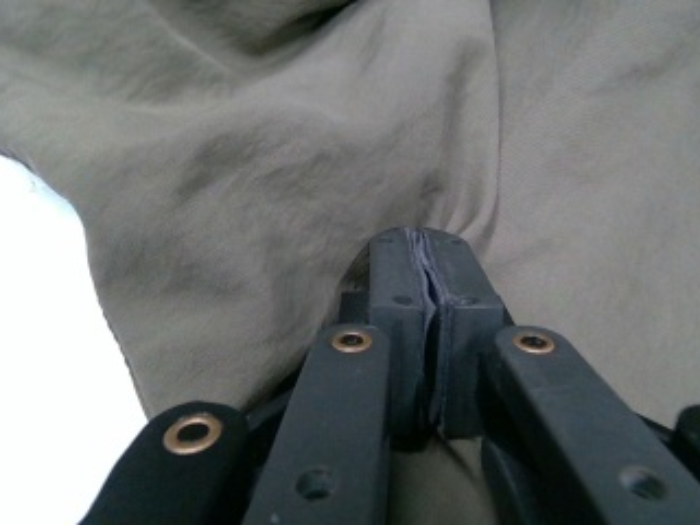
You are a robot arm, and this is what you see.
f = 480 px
Q1. Find the depth of the point at <412, 337>.
A1. About 8.0 cm.

Q2. i need the depth for the point at <655, 90>
A2. About 15.2 cm.

Q3. depth of the point at <622, 73>
A3. About 15.1 cm.

